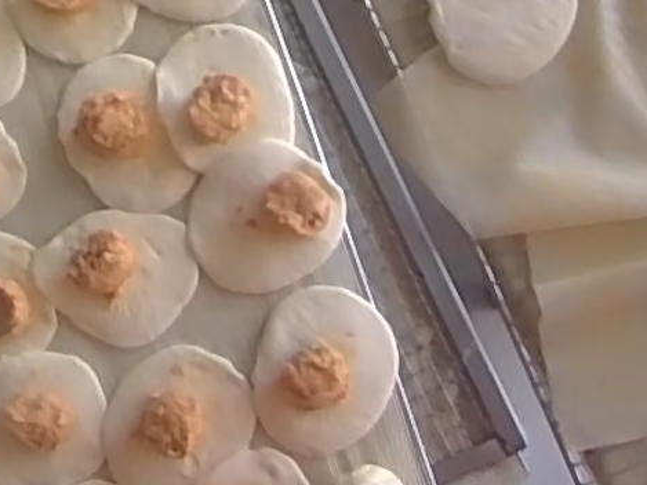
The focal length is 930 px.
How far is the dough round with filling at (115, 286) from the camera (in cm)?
59.5
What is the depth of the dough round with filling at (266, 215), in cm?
59.0
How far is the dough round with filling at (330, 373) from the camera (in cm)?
57.9
